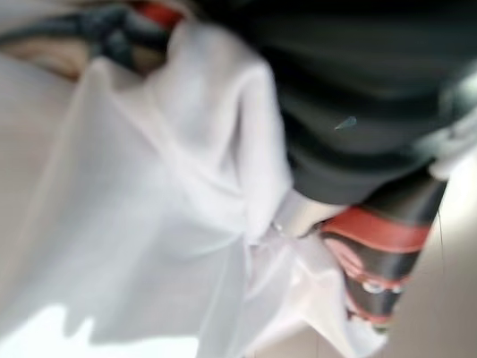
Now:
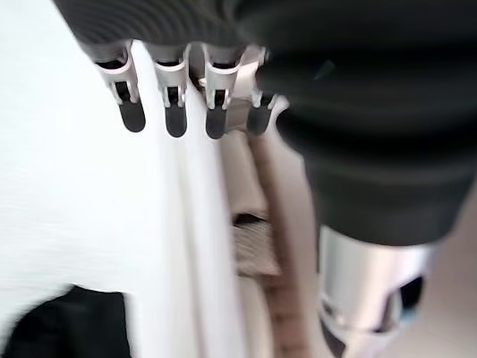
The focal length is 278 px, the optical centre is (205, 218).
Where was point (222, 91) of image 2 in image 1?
moved
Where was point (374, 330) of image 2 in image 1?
moved
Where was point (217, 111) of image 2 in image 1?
moved
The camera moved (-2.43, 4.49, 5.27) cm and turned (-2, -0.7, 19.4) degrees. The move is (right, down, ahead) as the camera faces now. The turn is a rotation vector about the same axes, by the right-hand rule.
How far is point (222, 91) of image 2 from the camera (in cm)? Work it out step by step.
In image 1: it moved, so can't triangulate
Estimated depth ≈ 17.6 cm
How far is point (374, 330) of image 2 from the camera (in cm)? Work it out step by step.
In image 1: it moved, so can't triangulate
Estimated depth ≈ 13.7 cm
